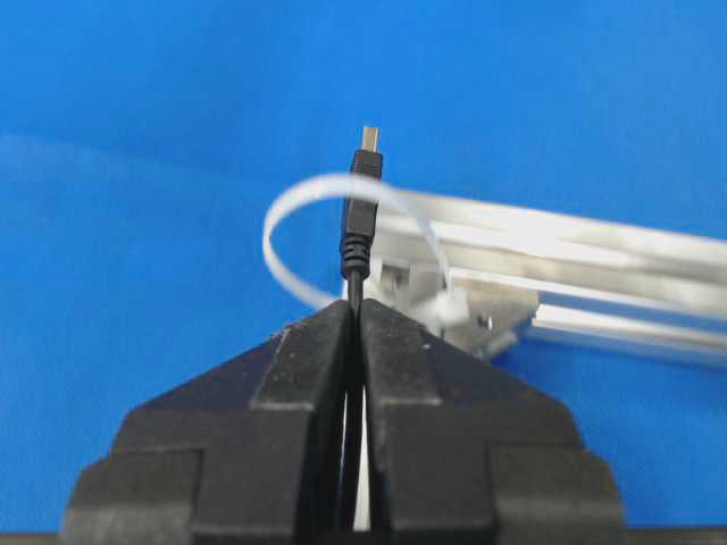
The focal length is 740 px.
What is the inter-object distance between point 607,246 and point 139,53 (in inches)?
7.17

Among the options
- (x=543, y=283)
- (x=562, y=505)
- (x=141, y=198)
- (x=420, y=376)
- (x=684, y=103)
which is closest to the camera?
(x=562, y=505)

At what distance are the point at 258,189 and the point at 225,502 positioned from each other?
0.577 feet

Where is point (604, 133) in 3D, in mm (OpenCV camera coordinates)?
(89, -54, 267)

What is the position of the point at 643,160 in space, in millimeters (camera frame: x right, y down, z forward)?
(101, -43, 261)

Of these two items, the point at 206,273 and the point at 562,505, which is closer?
the point at 562,505

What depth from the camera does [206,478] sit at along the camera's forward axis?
78 millimetres

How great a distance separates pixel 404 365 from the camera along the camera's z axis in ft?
0.358

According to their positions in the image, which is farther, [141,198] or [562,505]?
[141,198]

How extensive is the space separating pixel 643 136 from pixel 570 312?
9.8 cm

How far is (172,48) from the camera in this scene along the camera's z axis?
27.7cm

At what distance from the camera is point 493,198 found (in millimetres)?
247

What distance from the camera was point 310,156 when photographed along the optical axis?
0.252 metres

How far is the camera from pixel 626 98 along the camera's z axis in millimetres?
277

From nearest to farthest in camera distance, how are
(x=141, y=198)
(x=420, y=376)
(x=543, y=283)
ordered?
(x=420, y=376)
(x=543, y=283)
(x=141, y=198)

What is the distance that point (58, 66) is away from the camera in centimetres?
26.9

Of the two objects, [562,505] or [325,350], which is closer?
[562,505]

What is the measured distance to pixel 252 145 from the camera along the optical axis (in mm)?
254

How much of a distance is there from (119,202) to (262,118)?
0.192 ft

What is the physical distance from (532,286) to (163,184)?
0.124 metres

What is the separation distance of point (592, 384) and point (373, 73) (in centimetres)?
13.9

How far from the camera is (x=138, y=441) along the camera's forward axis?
8.2 centimetres

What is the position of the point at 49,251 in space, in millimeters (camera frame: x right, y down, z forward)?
(-95, -10, 226)
